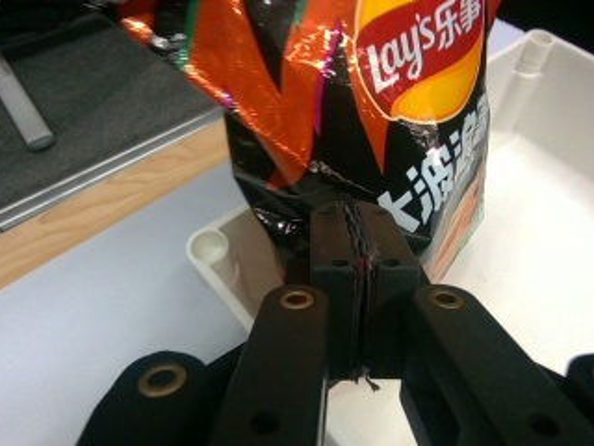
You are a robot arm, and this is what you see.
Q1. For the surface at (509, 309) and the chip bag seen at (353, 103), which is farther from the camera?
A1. the surface at (509, 309)

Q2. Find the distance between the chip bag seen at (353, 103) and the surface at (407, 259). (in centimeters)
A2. approx. 4.7cm

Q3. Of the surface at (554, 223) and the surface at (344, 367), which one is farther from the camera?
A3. the surface at (554, 223)

